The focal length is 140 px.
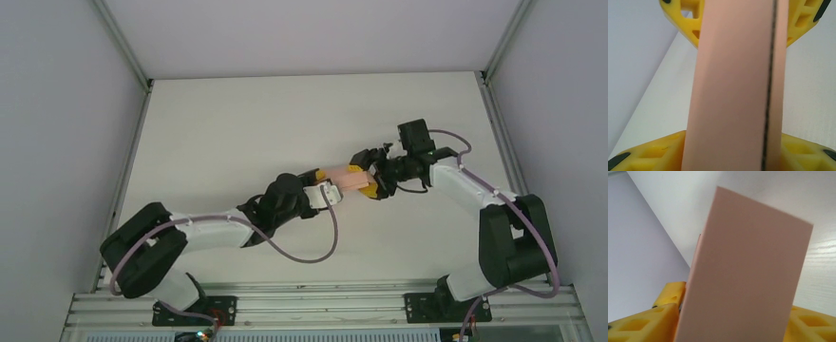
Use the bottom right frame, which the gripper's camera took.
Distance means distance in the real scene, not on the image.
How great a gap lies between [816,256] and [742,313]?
0.13 metres

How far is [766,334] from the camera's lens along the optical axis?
64 mm

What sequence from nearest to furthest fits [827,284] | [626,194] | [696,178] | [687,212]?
[827,284] < [696,178] < [687,212] < [626,194]

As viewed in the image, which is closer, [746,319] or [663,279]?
[746,319]

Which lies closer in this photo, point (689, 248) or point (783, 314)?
point (783, 314)

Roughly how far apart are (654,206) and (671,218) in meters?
0.16

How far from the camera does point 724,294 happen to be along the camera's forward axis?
2.34 inches

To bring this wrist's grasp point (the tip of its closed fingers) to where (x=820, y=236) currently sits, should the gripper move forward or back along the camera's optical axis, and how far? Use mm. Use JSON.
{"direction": "forward", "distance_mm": 38}

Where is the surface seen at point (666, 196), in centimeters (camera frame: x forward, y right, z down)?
(38.9, -15.7, -16.9)

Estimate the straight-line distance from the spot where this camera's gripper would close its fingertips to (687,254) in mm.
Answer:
505

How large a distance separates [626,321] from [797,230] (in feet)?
0.30

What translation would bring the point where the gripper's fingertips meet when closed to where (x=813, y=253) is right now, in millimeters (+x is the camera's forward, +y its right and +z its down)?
(53, 95, -39)

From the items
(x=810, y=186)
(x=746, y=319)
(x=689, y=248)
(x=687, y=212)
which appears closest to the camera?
(x=746, y=319)

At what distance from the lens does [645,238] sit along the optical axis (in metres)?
0.62

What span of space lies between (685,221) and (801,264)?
37.3 cm

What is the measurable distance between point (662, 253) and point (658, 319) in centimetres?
64.3

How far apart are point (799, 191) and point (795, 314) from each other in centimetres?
10.7

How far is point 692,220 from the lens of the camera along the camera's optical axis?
1.126 ft

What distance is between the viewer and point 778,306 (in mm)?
62

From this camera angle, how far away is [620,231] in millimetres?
579

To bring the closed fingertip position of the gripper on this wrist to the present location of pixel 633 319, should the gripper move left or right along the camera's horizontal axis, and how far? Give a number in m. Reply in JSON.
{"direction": "left", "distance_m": 0.047}

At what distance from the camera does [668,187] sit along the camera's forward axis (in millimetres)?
346

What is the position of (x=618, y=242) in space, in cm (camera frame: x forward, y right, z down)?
(57.4, -43.3, -5.7)

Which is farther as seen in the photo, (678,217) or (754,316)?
(678,217)

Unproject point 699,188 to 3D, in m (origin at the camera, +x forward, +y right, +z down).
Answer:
(0.243, -0.041, -0.119)

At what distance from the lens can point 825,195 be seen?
11.1 centimetres

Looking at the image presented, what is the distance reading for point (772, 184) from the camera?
139mm
